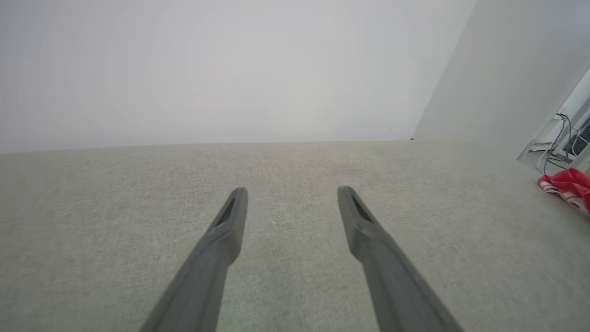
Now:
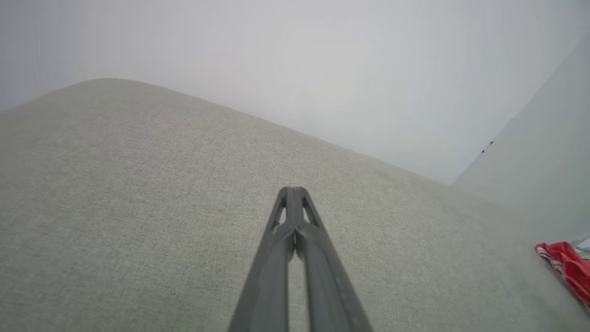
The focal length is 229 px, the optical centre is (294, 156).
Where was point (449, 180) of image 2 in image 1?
[412, 129]
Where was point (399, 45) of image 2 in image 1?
out of view
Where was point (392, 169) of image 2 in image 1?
[355, 153]
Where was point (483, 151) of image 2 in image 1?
[437, 86]
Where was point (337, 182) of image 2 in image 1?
[285, 227]
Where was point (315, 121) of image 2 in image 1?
[240, 117]
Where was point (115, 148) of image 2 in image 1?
out of view
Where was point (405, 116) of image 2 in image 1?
[347, 75]
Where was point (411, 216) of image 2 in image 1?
[411, 231]
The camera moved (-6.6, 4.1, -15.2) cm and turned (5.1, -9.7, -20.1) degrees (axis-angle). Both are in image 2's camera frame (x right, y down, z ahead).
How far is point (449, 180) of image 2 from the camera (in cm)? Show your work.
Match in image 1: (412, 129)
Lens distortion: small
With the camera's turn undone = (412, 129) rotated by (-5.1, 9.7, 20.1) degrees = (465, 201)
Disparity in y = 201 - 180 = 21 px
Pixels from centre = 201 - 156 = 45 px
Depth = (focal length × move down - pixels from centre × move ahead) / disparity = (229 × 4.1 - 45 × (-15.2)) / 21 = (938.9 - (-684)) / 21 = 1622.9 / 21 = 77.3 cm
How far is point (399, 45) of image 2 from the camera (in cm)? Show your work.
Match in image 1: out of view, so can't triangulate
Estimated depth ≈ 55.7 cm
